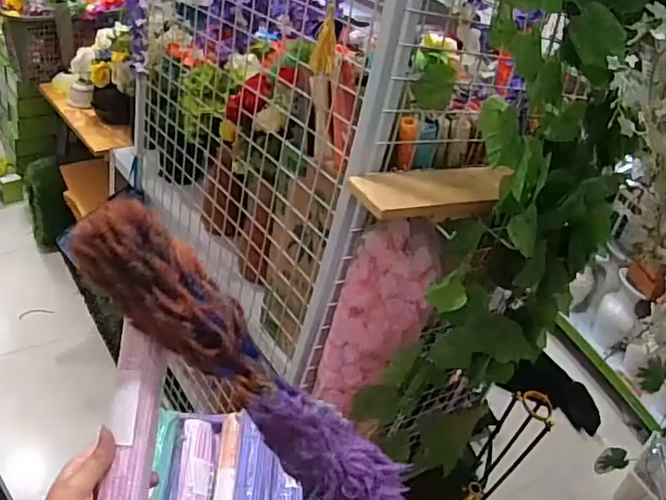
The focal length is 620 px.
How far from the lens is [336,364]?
99.8 centimetres

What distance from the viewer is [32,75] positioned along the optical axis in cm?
206.7

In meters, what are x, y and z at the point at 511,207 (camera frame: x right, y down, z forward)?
(0.263, -0.070, 0.870)

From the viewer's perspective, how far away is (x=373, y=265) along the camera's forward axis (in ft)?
3.070

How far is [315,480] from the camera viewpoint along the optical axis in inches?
18.73

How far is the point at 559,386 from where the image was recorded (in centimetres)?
236.1

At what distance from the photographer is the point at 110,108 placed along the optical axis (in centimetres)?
176.7

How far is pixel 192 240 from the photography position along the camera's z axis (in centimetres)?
142.9

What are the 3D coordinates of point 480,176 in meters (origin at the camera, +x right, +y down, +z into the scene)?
(0.247, -0.125, 0.986)

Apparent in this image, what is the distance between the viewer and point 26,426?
174.1 centimetres

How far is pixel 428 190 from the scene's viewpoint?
2.933 ft

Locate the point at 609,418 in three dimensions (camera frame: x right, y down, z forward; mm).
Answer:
(1197, 596, 2311)
